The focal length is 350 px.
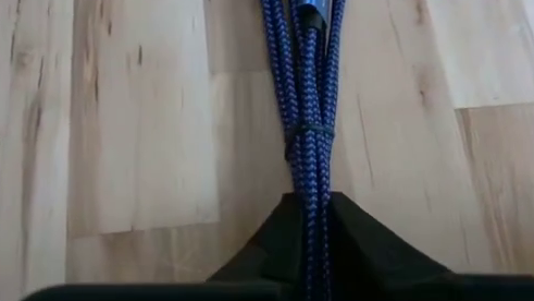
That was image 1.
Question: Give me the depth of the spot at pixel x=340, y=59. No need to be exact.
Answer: Approx. 118 mm

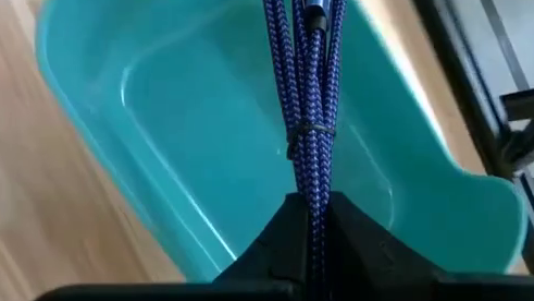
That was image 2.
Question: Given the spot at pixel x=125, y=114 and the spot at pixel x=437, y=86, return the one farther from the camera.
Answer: The spot at pixel x=437, y=86

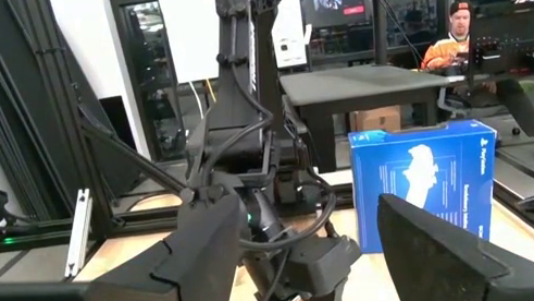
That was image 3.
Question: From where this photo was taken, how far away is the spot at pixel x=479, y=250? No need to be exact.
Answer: Approx. 67 mm

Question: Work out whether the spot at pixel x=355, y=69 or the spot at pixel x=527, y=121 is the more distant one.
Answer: The spot at pixel x=527, y=121

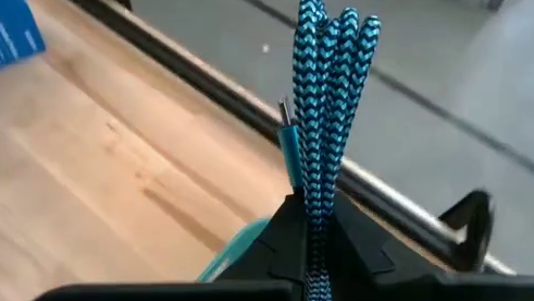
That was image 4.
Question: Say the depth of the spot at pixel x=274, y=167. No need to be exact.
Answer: Approx. 399 mm

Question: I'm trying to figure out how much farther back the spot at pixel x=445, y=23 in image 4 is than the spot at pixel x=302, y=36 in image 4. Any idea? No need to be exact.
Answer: Approx. 2094 mm

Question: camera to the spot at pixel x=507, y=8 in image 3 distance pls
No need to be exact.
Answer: Approx. 1873 mm

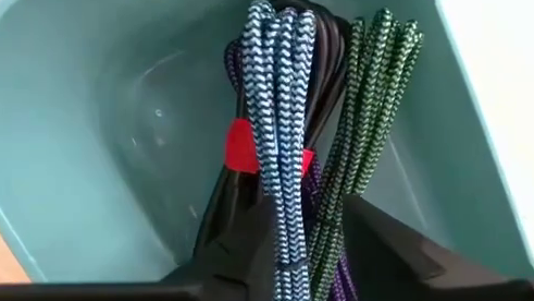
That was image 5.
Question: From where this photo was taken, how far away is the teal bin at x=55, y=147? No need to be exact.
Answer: Approx. 152 mm

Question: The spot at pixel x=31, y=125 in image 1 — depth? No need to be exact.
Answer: Approx. 103 mm

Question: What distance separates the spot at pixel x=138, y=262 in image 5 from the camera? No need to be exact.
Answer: Approx. 166 mm

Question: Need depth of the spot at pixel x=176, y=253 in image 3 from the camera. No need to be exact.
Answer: Approx. 68 mm

